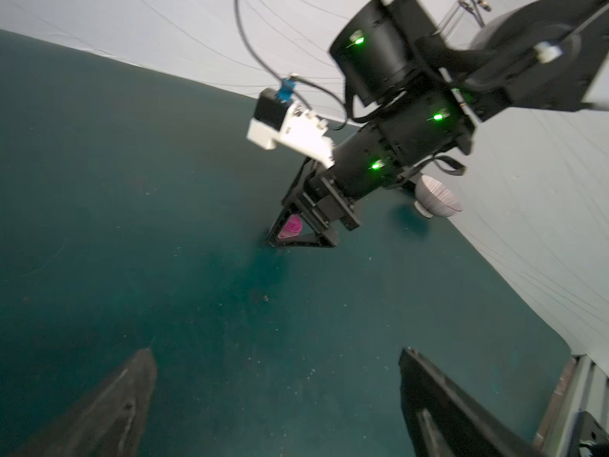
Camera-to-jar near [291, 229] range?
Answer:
32 centimeters.
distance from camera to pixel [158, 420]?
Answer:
17 centimeters.
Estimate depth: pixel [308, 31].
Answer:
55 centimeters.
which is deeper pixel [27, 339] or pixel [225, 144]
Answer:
Pixel [225, 144].
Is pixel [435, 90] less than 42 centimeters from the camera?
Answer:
Yes.
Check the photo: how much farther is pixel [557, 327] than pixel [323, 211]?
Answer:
37 centimeters.
